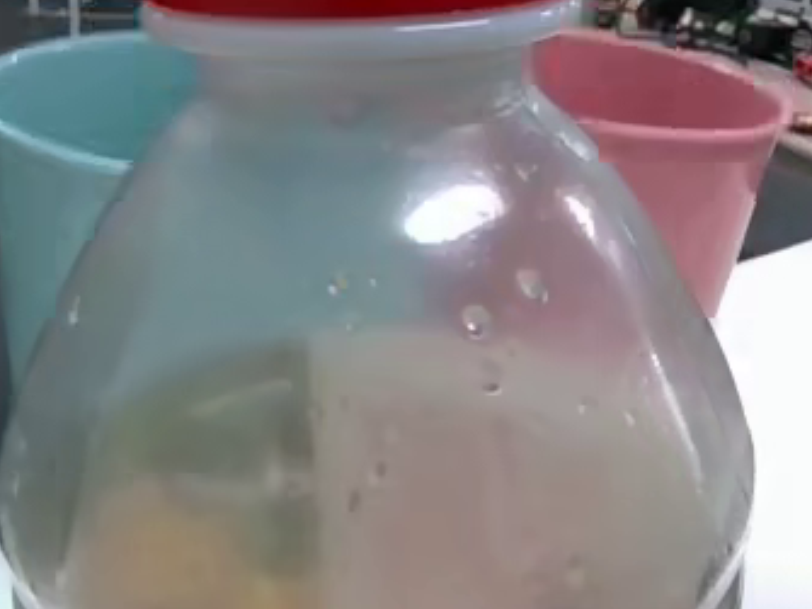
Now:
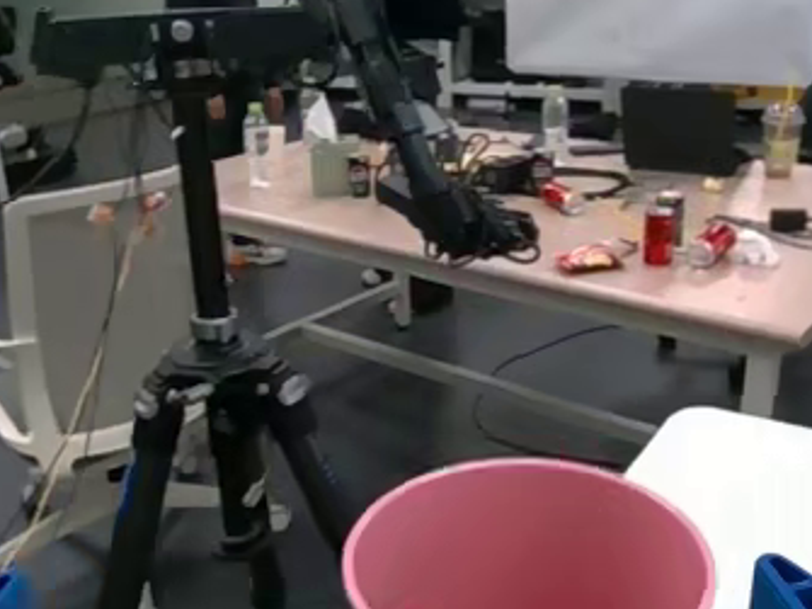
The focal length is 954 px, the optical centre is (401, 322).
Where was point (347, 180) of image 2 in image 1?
[595, 8]
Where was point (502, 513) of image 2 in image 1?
[598, 93]
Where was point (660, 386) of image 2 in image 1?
out of view
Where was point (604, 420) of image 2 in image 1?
hidden
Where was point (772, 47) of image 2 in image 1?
out of view
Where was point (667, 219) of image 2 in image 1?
out of view
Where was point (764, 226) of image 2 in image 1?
out of view
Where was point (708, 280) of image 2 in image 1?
out of view
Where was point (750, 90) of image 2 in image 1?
out of view
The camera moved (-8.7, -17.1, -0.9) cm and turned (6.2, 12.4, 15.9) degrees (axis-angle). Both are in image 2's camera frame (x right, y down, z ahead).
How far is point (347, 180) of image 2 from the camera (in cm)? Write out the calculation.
Match in image 1: (595, 8)
Lens distortion: small
Without the rotation = (595, 8) rotated by (-6.2, -12.4, -15.9) degrees = (310, 110)
Parallax in y = 110 - 180 = -70 px
Pixels from centre = 110 - 322 = -212 px
Depth = (focal length · move down - pixels from centre · move ahead) / parallax = (954 · (-17.1) - (-212) · (-0.9)) / (-70) = (-16313.4 - 190.8) / (-70) = -16504.2 / (-70) = 235.8 cm
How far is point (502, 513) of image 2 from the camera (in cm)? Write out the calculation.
Match in image 1: (598, 93)
Lens distortion: small
Without the rotation = (598, 93) rotated by (-6.2, -12.4, -15.9) degrees = (336, 186)
Parallax in y = 186 - 513 = -327 px
Pixels from centre = 186 - 322 = -136 px
Depth = (focal length · move down - pixels from centre · move ahead) / parallax = (954 · (-17.1) - (-136) · (-0.9)) / (-327) = (-16313.4 - 122.4) / (-327) = -16435.8 / (-327) = 50.3 cm
